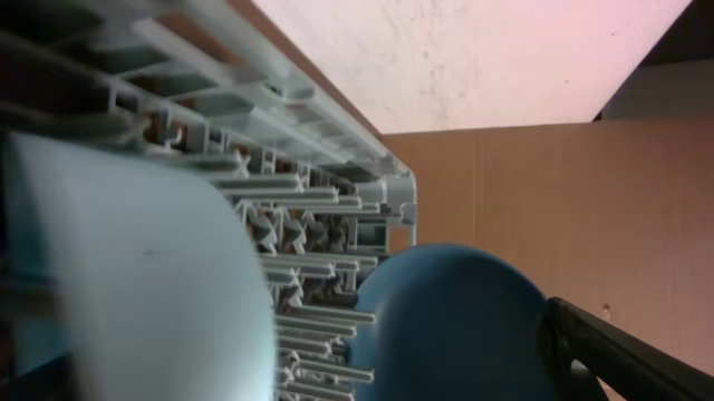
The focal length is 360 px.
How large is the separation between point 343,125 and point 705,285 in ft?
1.878

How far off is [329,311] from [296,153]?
0.149m

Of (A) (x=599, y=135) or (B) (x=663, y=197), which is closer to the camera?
(B) (x=663, y=197)

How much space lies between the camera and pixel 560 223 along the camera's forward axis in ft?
1.880

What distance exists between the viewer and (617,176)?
1.822ft

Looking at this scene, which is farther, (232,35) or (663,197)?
(663,197)

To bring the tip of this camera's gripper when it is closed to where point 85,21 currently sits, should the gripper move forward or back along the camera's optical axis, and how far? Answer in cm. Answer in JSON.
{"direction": "forward", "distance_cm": 4.6}

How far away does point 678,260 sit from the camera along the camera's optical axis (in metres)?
0.512

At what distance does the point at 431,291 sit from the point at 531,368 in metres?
0.103

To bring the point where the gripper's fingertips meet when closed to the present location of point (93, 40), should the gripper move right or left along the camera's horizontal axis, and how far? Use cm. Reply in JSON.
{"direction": "left", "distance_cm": 11.1}

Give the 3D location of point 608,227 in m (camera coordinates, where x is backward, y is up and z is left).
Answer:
(-0.549, -0.045, -0.390)

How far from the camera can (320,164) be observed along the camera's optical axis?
371mm

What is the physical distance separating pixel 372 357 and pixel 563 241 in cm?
38.5

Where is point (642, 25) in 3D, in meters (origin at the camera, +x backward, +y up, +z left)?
(-0.351, 0.170, -0.282)

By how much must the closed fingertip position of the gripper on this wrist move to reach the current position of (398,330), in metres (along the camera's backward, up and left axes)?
(-0.270, -0.098, -0.046)

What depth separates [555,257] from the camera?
0.568m

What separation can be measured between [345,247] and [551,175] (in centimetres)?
36.9

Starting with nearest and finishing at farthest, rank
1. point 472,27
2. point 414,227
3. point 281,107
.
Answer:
point 281,107 → point 472,27 → point 414,227

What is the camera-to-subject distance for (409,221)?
1.644 feet

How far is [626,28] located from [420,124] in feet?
1.058

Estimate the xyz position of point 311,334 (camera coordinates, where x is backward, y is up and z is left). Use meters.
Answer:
(-0.327, -0.123, 0.038)

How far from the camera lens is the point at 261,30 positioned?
0.338 m

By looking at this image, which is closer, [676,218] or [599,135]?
[676,218]

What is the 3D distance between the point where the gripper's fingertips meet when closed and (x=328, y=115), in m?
0.177

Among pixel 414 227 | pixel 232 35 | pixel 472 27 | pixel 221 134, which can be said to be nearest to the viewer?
pixel 232 35

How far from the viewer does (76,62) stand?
0.559 feet

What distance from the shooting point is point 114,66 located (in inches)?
6.89
